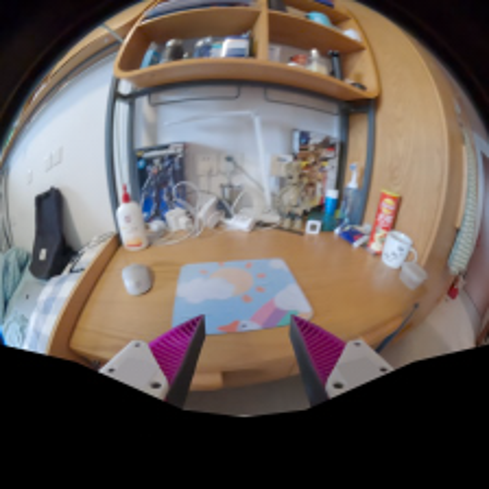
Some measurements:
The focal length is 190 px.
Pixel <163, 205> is 53mm above the table.
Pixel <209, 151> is 214mm above the table.
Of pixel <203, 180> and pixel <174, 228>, pixel <203, 180> is higher.
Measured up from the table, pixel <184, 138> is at 266mm.
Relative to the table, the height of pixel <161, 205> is 54mm.
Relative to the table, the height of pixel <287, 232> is 0mm.
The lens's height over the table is 218mm.
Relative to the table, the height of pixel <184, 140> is 260mm.
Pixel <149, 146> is 255mm above the table.
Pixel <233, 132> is 280mm above the table.
